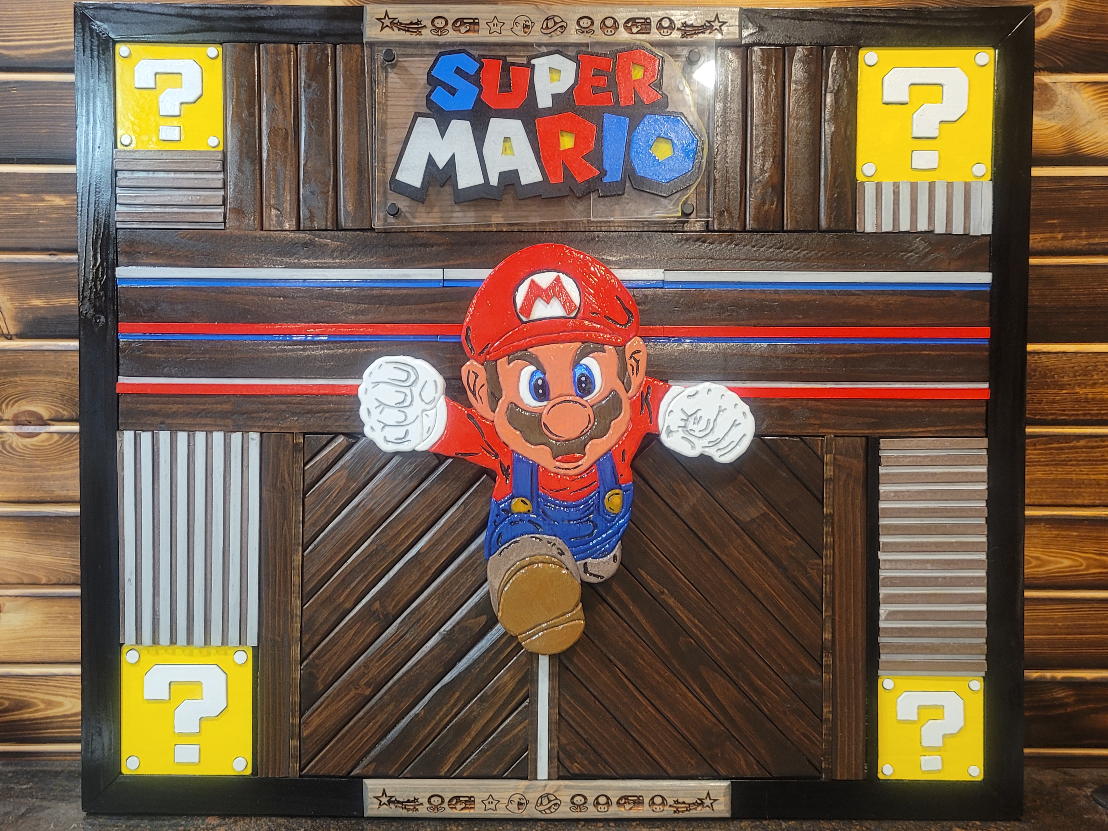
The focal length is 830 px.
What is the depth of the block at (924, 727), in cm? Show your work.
Edge pixels: (878, 727), (983, 727)
True size ≈ 10.3 cm
Apparent size = 983 - 878 = 105 px
Depth = focal length * true size / apparent size = 830 * 10.3 / 105 = 81.4 cm
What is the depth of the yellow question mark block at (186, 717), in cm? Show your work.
Edge pixels: (120, 711), (252, 711)
True size ≈ 12.9 cm
Apparent size = 252 - 120 = 132 px
Depth = focal length * true size / apparent size = 830 * 12.9 / 132 = 81.1 cm
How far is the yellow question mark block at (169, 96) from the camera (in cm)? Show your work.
Edge pixels: (115, 96), (223, 96)
True size ≈ 10.4 cm
Apparent size = 223 - 115 = 108 px
Depth = focal length * true size / apparent size = 830 * 10.4 / 108 = 79.9 cm
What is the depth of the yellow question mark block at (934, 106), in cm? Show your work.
Edge pixels: (857, 113), (993, 113)
True size ≈ 13.2 cm
Apparent size = 993 - 857 = 136 px
Depth = focal length * true size / apparent size = 830 * 13.2 / 136 = 80.6 cm
